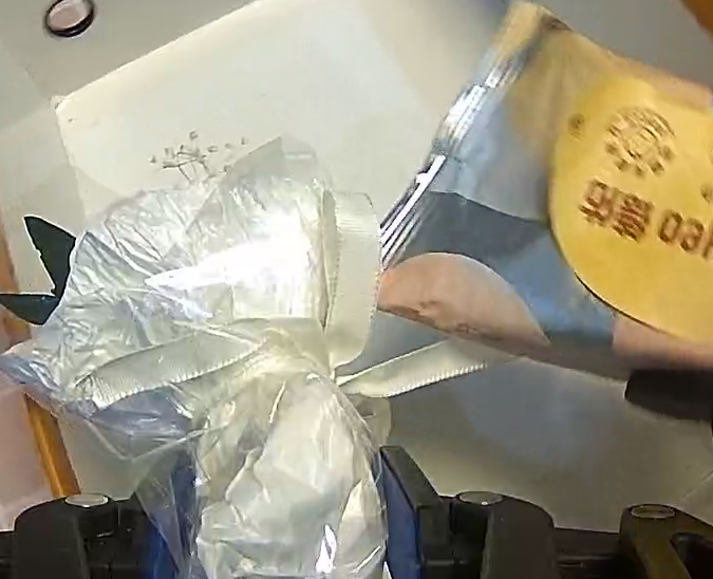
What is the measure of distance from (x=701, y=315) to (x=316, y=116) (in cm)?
18.9

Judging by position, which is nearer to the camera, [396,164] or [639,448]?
[639,448]

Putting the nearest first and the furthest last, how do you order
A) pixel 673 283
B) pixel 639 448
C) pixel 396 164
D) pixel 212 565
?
1. pixel 212 565
2. pixel 673 283
3. pixel 639 448
4. pixel 396 164

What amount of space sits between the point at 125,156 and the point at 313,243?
0.582 feet

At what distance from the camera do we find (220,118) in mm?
303

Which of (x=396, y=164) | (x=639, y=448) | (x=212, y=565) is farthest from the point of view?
(x=396, y=164)

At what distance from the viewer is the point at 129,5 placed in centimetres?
29.6

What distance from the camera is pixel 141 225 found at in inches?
5.98

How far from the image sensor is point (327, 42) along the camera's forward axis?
0.309 meters

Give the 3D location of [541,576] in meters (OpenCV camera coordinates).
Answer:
(0.020, 0.031, 0.079)

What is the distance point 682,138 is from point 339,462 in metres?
0.095

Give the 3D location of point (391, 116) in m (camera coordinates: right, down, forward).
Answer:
(0.014, -0.065, 0.293)

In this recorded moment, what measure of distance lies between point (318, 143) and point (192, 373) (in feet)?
0.546

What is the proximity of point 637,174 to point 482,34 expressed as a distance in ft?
0.559

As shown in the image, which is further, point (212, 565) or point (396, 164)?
point (396, 164)

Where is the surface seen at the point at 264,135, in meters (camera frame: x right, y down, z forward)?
(-0.035, -0.059, 0.298)

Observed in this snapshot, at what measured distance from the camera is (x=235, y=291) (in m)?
0.148

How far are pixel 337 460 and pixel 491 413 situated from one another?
0.135 m

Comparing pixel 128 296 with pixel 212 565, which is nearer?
pixel 212 565

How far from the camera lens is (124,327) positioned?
14.7 cm

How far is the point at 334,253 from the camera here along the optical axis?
156 millimetres

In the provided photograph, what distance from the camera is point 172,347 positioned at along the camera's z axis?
145 mm

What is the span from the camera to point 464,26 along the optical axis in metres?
0.306
